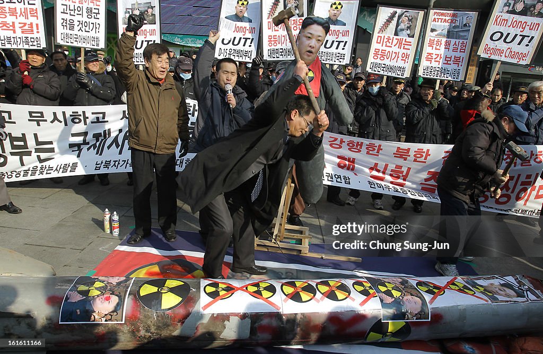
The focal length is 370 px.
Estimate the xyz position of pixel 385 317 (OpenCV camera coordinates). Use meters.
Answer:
(0.71, 0.88, 2.34)

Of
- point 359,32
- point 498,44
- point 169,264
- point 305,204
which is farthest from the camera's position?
point 359,32

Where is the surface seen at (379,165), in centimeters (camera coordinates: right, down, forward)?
(150, -16, 518)

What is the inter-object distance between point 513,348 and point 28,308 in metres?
2.97

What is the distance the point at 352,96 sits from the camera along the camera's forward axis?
607 centimetres

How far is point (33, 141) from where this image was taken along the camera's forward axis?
4.99 metres

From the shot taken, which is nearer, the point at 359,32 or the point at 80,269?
the point at 80,269

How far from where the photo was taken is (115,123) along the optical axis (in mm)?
5293

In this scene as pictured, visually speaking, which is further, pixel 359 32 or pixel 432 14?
pixel 359 32

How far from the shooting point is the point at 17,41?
5371 millimetres

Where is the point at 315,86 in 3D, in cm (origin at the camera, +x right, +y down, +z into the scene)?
(38, -78, 324)

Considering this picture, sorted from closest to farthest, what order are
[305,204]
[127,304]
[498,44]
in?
[127,304] < [305,204] < [498,44]

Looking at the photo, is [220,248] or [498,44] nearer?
[220,248]

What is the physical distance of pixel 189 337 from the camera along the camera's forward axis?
220cm

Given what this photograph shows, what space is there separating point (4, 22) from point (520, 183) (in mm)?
7346

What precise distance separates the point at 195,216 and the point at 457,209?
3013 mm

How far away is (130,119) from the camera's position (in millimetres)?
3607

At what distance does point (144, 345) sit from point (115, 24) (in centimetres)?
1829

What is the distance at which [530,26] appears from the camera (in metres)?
5.70

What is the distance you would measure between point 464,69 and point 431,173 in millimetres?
2126

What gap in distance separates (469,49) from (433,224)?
373cm

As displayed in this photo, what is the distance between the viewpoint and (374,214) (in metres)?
5.36

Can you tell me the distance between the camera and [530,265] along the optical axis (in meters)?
4.03
